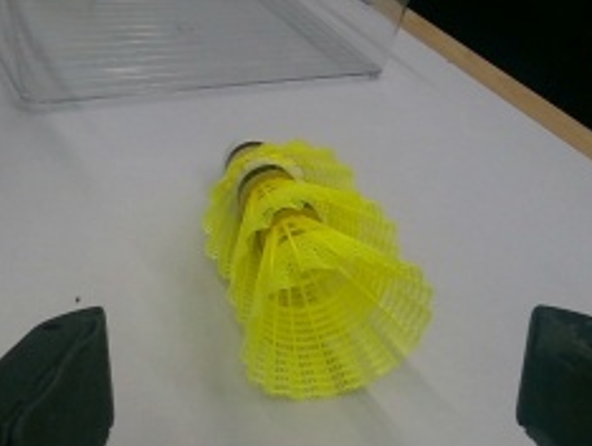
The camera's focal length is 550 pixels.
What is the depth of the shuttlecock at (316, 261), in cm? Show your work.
Real size ≈ 9.9 cm
Endpoints: (279, 146), (357, 387)
Size in the image = √((357 − 279)² + (387 − 146)²) = 253 px
Depth = focal length × real size / size in the image = 550 × 9.9 / 253 = 21.5 cm
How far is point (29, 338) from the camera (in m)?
0.082
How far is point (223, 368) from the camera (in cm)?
20.0
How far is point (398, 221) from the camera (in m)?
0.285
